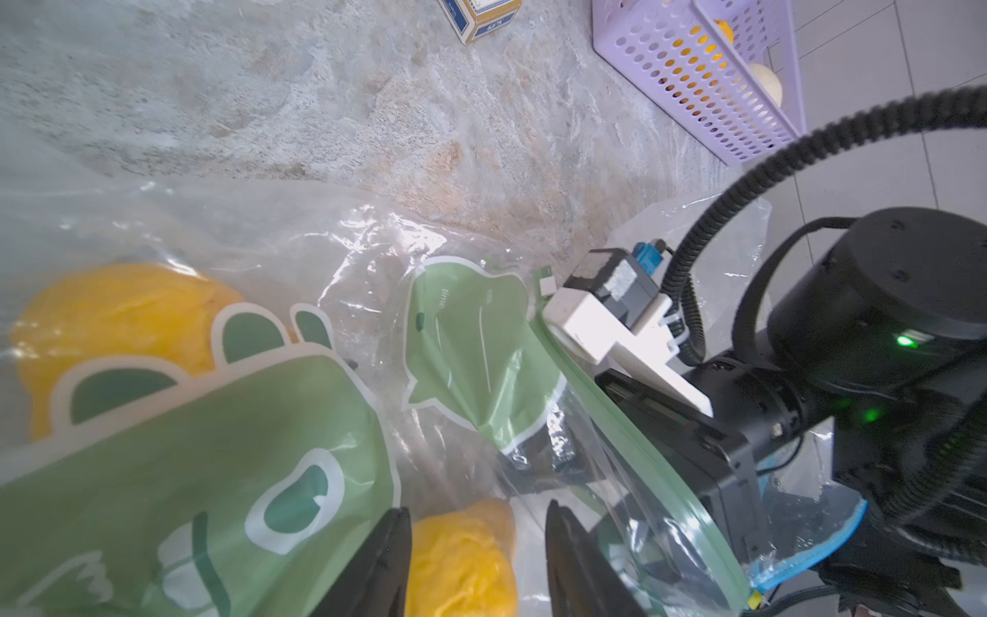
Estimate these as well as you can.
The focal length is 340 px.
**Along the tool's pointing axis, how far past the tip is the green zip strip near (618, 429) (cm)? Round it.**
4 cm

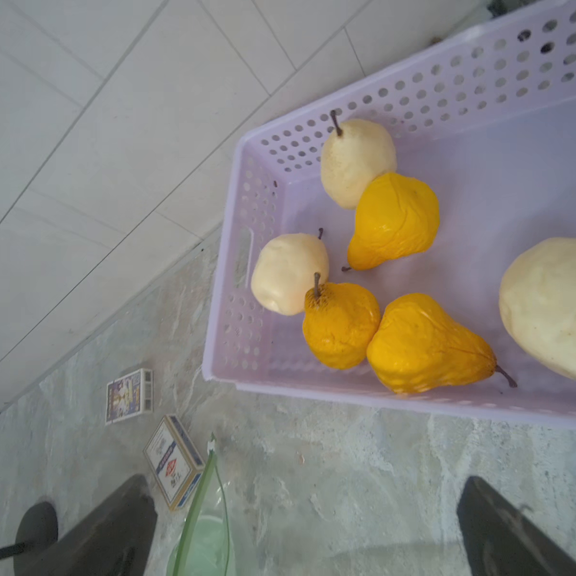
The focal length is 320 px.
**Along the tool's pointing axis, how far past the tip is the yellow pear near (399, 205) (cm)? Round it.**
20 cm

